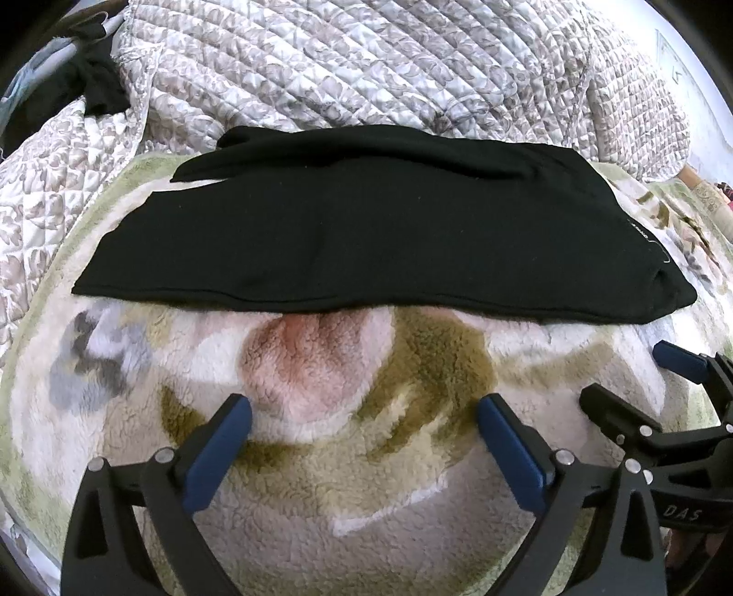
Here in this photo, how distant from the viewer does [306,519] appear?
8.1 centimetres

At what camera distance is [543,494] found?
5.2 cm

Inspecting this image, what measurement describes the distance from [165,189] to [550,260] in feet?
1.25

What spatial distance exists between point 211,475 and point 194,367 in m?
0.07

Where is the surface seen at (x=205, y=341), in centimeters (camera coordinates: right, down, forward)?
(-8.5, 1.4, 13.5)

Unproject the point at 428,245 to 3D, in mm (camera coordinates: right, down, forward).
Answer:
(40, -42, 163)

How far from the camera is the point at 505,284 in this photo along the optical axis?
5.76 inches

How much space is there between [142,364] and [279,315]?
8.5 cm

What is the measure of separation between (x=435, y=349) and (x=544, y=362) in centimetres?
6.3

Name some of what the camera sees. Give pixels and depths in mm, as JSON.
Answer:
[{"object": "fleece blanket", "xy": [321, 504], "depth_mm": 85}]

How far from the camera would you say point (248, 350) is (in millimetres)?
131

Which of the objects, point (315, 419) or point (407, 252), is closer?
point (315, 419)

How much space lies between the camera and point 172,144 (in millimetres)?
311

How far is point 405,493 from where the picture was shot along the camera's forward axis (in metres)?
0.09

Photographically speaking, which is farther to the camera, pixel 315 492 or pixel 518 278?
pixel 518 278

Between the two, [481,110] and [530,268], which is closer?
[530,268]

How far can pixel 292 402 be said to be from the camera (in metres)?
0.11

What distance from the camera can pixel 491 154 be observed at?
274 mm
